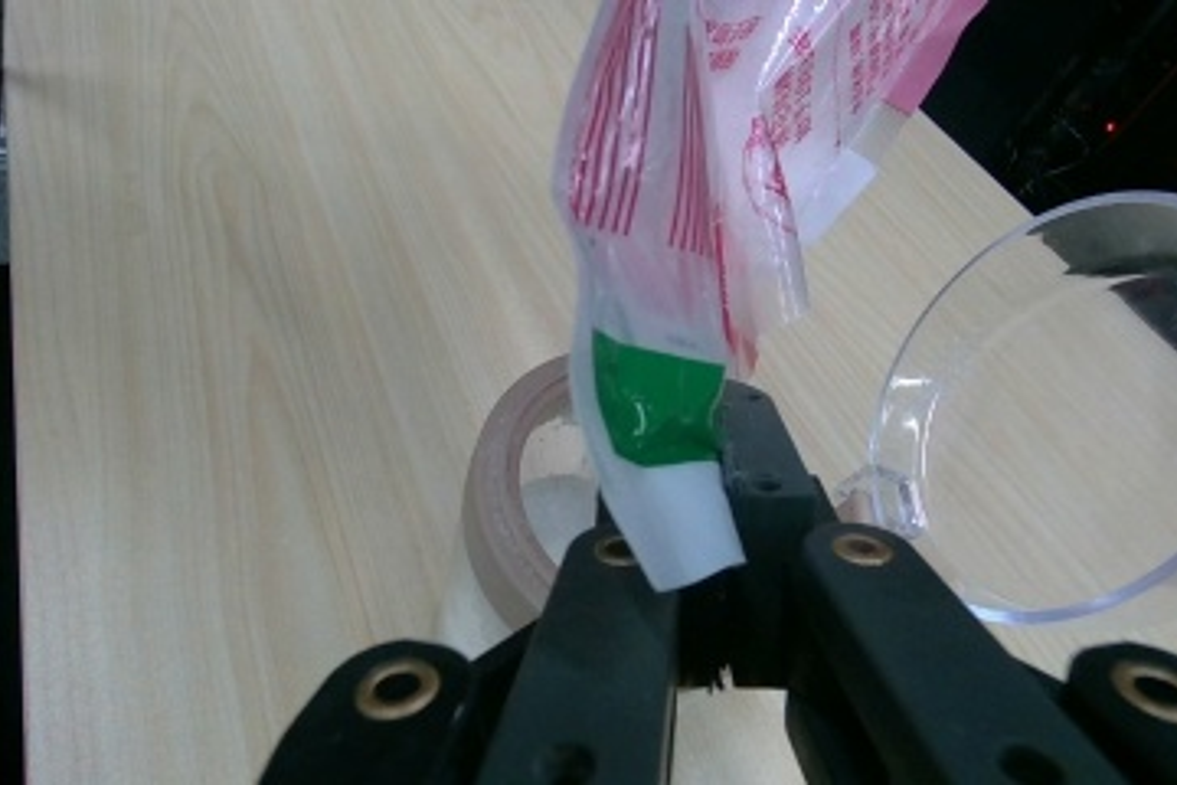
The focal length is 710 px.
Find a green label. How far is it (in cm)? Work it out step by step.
Pixel: (658, 387)
Endpoints: (657, 354), (657, 462)
Apparent size = 462 - 354 = 108 px
Real size ≈ 1.2 cm
Depth = focal length * real size / apparent size = 710 * 1.2 / 108 = 7.9 cm
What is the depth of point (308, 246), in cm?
29.3
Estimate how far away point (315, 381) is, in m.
0.255
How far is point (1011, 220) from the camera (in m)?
0.519
